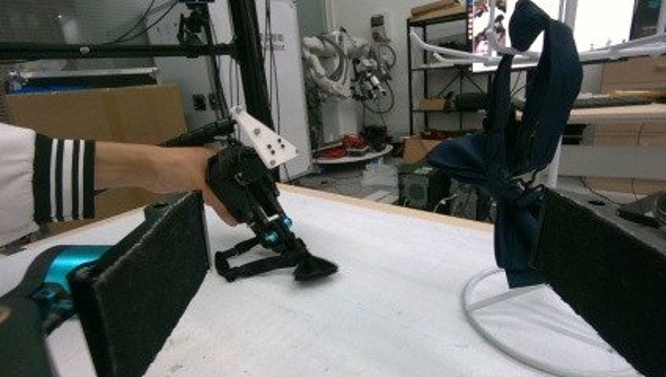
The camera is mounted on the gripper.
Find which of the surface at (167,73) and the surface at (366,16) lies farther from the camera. surface at (366,16)
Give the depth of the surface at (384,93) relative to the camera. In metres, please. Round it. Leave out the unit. 3.2
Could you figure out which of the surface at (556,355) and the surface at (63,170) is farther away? surface at (63,170)
